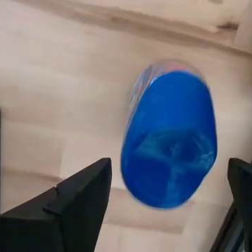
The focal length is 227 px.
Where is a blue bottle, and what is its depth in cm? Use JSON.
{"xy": [169, 140], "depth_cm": 8.9}
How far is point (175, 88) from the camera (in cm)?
9.7
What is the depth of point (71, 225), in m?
0.065
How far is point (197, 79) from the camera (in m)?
0.104
